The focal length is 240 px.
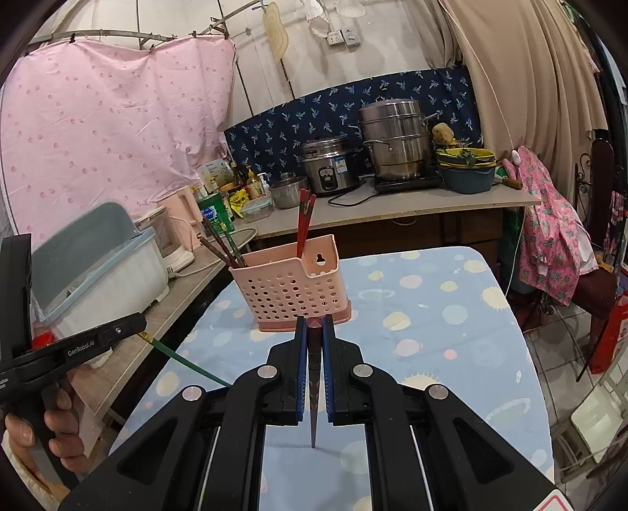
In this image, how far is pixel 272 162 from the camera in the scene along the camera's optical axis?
4.445 ft

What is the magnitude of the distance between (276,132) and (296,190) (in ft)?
1.523

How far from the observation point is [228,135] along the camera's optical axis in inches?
50.37

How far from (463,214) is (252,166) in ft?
3.939

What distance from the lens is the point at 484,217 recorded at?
74.3 cm

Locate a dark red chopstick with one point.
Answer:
(314,388)

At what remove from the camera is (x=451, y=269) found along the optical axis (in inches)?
17.97

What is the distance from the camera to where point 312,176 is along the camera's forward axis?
1.055 metres

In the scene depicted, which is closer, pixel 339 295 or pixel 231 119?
pixel 339 295

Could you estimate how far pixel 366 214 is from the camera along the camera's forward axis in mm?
778

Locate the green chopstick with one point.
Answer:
(184,361)

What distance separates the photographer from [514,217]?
27.95 inches

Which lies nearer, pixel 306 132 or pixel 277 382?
pixel 277 382

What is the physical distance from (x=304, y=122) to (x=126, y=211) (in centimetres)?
98.8

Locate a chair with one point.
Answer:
[596,291]

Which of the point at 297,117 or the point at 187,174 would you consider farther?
the point at 297,117

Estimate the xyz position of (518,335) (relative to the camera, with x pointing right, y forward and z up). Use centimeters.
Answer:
(31.2, 26.5, -10.9)

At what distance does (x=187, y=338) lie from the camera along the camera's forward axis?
50.4 centimetres

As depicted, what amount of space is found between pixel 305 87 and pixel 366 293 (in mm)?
1260

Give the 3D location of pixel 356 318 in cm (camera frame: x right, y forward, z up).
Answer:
(7.3, 42.7, -9.7)
